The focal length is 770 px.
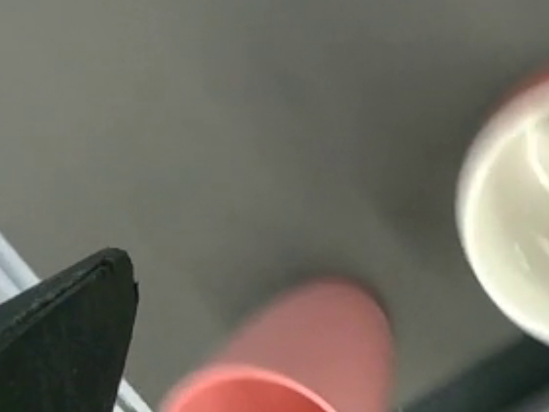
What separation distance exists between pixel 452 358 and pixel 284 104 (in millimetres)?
142

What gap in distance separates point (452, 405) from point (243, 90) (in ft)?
0.596

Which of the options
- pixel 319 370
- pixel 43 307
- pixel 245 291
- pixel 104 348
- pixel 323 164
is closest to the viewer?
pixel 43 307

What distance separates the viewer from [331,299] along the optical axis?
0.342 m

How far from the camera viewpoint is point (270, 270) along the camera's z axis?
37.4cm

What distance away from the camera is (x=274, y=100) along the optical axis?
0.345 meters

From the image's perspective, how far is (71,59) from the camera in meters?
0.375

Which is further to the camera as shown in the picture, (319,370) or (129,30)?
(129,30)

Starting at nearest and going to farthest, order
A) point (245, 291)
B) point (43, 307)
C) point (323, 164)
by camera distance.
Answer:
1. point (43, 307)
2. point (323, 164)
3. point (245, 291)

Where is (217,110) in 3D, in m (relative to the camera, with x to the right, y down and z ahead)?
(-0.026, -0.045, 0.356)

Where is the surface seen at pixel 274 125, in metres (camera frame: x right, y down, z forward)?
(0.001, -0.037, 0.349)

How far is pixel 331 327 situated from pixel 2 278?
23.4cm

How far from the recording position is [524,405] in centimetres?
35.6

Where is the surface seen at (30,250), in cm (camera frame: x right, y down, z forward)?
(-12.9, 2.3, 42.1)

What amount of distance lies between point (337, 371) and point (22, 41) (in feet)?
0.738

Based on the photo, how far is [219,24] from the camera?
1.123 ft

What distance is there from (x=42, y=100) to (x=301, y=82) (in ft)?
0.448

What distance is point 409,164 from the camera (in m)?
0.333

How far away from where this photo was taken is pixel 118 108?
0.374 meters

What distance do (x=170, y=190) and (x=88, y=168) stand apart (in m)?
0.045

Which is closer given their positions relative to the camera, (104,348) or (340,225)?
(104,348)

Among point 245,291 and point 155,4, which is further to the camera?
point 245,291

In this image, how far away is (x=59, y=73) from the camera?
379 millimetres
